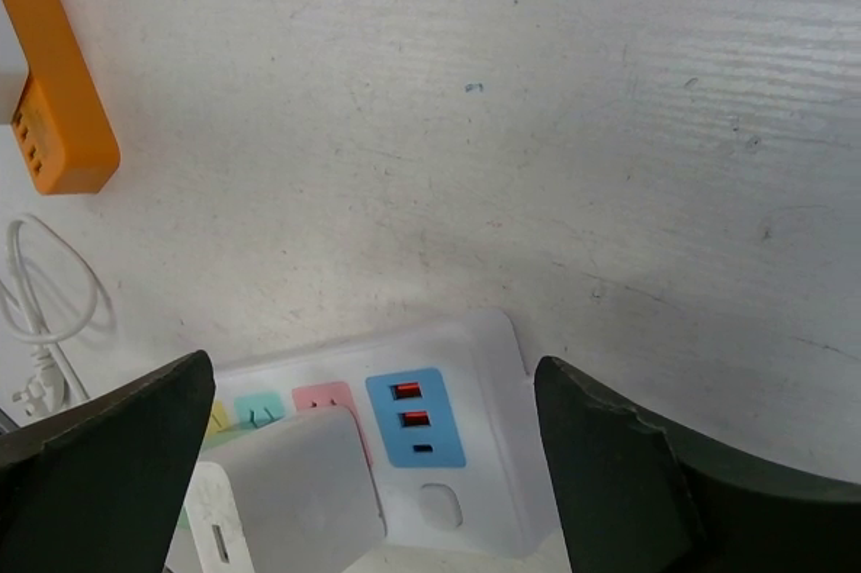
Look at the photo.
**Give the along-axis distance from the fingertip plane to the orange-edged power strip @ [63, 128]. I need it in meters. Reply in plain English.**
Only counting the approach direction, the orange-edged power strip @ [63, 128] is forward of the fingertip plane by 0.183 m.

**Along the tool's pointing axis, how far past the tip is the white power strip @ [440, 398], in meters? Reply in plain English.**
To be level with the white power strip @ [440, 398], the gripper must still advance 0.011 m.

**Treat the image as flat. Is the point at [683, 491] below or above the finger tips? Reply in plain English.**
In the image, the point at [683, 491] is below the finger tips.

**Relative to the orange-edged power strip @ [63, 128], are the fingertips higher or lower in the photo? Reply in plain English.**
The fingertips are lower in the photo.

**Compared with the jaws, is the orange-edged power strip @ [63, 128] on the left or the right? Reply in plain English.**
The orange-edged power strip @ [63, 128] is positioned to the gripper's left.

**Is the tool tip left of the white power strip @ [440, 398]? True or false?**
True.

